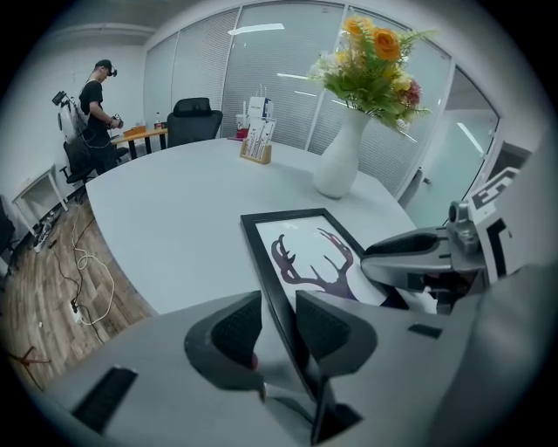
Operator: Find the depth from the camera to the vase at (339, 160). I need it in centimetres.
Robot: about 25.0 cm
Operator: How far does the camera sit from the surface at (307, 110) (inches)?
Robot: about 38.3 in
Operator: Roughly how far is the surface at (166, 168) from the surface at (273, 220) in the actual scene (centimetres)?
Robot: about 34.1 cm
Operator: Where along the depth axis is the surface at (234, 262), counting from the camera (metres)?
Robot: about 0.136 m
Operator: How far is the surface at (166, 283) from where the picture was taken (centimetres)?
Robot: about 9.9 cm
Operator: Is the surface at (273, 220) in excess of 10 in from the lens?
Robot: no
